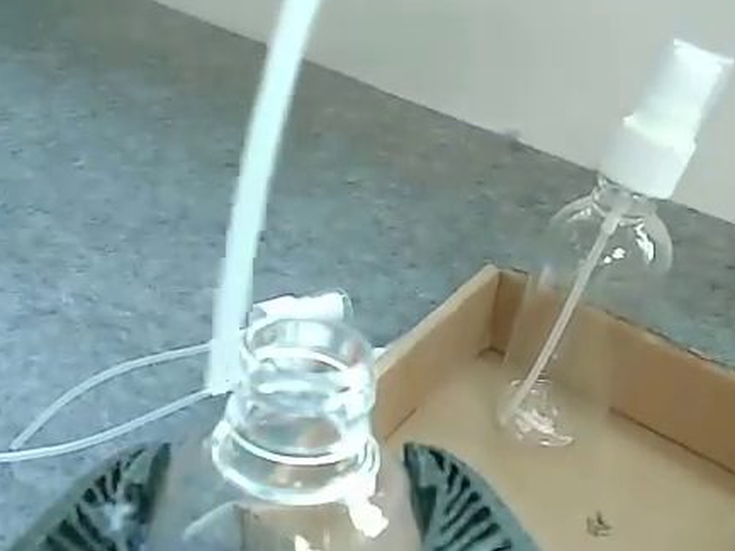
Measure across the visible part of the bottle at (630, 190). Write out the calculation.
Actual size: about 14.7 cm
Edges: (532, 443), (688, 44)
Size in pixels = sqrt((688 - 532)^2 + (443 - 44)^2) = 428 px
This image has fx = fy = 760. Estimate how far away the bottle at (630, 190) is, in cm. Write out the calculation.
Depth = focal length * actual size / size in pixels = 760 * 14.7 / 428 = 26.1 cm
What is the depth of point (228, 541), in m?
0.107
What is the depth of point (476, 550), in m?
0.097
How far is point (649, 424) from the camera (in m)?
0.299
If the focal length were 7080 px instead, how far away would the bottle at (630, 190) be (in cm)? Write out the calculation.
Depth = focal length * actual size / size in pixels = 7080 * 14.7 / 428 = 243.2 cm
